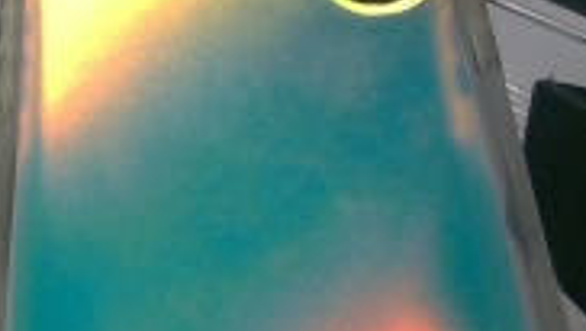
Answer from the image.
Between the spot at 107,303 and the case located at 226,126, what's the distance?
My estimate is 2.6 centimetres.
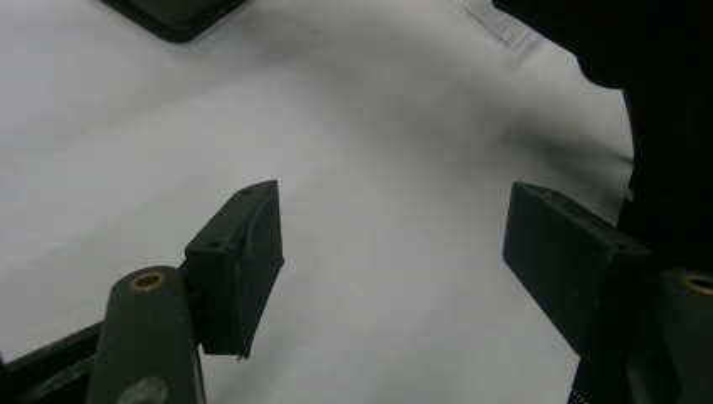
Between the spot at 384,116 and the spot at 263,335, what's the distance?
My estimate is 14.7 centimetres.
